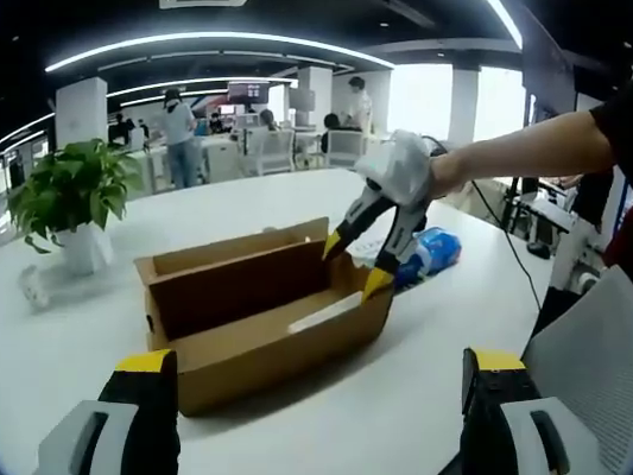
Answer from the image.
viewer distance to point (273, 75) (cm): 598.0
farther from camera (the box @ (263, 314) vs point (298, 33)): point (298, 33)
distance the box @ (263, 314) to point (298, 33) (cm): 519.4
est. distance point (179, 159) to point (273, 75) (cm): 514.9
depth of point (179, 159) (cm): 242.1
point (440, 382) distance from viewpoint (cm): 25.8
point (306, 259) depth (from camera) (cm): 40.6
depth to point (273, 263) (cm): 37.4
